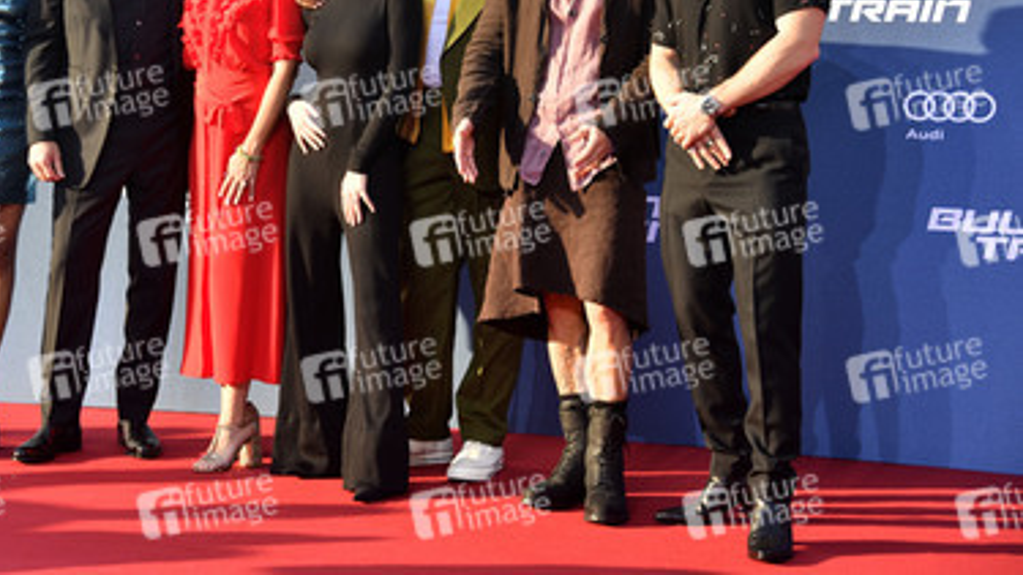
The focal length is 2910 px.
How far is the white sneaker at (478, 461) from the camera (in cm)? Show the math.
Edge pixels: (449, 465), (503, 464)
True span across the line of sight ≈ 15.3 cm
Span in the image = √((503 - 449)² + (465 - 464)²) = 54 px
Distance = focal length × true span / span in the image = 2910 × 15.3 / 54 = 824.5 cm
